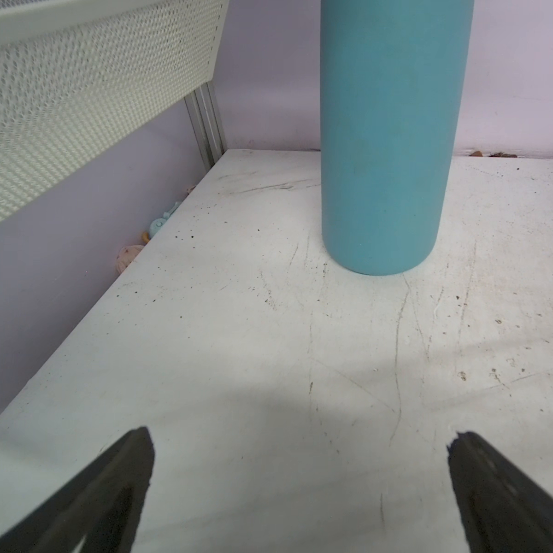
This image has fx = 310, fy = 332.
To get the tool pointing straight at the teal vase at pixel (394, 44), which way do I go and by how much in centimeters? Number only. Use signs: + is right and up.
+4.5, +11.3
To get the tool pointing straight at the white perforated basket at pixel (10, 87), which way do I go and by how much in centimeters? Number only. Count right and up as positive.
-9.6, +9.3
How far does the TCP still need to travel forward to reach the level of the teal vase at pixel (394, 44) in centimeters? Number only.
12.5
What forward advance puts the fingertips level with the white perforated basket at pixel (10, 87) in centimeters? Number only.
5.4
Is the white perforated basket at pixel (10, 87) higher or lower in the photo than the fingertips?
higher
